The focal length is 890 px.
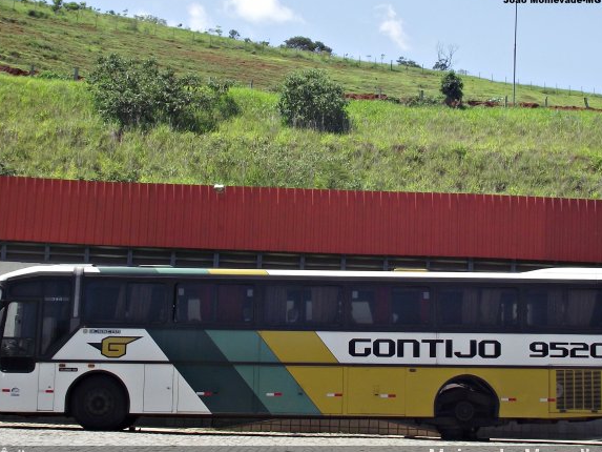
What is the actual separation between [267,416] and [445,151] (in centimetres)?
3021

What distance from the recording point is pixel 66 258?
79.1ft

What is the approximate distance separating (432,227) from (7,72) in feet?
132

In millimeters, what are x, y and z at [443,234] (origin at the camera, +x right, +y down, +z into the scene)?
(3865, 241, 24100)

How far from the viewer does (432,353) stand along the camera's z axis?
61.6 feet

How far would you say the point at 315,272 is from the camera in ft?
62.8

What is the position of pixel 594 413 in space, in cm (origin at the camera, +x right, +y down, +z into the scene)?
(608, 389, 1849)

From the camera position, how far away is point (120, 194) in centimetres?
2395

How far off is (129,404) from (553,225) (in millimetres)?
12445

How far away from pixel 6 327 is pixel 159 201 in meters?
6.35

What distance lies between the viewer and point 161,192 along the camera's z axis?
2407 centimetres

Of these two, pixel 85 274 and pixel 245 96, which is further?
pixel 245 96

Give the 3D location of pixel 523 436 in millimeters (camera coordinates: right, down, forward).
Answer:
(5849, 5531, 23429)

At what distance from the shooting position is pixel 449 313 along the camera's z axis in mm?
18895

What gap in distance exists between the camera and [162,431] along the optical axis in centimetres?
1974

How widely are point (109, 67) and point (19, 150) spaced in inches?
409

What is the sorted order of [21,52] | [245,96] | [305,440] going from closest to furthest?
[305,440]
[245,96]
[21,52]

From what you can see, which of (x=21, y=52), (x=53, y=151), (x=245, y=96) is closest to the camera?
(x=53, y=151)

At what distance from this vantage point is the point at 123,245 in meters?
23.9

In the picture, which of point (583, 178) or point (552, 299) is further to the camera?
point (583, 178)

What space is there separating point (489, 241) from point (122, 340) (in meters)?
10.6

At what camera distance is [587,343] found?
18.8 m

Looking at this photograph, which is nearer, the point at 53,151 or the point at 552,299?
the point at 552,299
